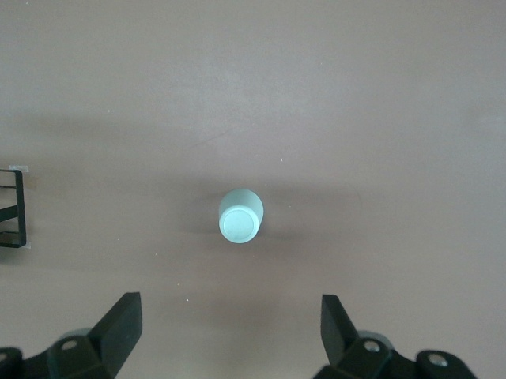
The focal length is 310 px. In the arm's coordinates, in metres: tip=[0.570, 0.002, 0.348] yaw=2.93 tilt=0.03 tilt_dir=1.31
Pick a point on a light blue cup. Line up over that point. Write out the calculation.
Light blue cup: pixel (241, 208)
Going straight down, the gripper lands at: (245, 204)
Offset right in the picture ≈ -0.005 m
Offset up in the picture ≈ -0.003 m
Picture right, in the arm's axes = (cos(yaw), sin(yaw)) = (cos(2.93), sin(2.93)) = (-0.978, 0.210)
Picture up, in the arm's axes = (-sin(yaw), cos(yaw)) = (-0.210, -0.978)
Move = offset right × picture right + offset up × picture up = -0.005 × (-0.978, 0.210) + (-0.003) × (-0.210, -0.978) = (0.006, 0.002) m
New position = tip + move = (0.570, 0.002) + (0.006, 0.002) = (0.576, 0.004) m
Distance to move = √(0.006² + 0.002²) = 0.006 m
Already lined up (within 0.02 m)? 0.006 < 0.02, so yes
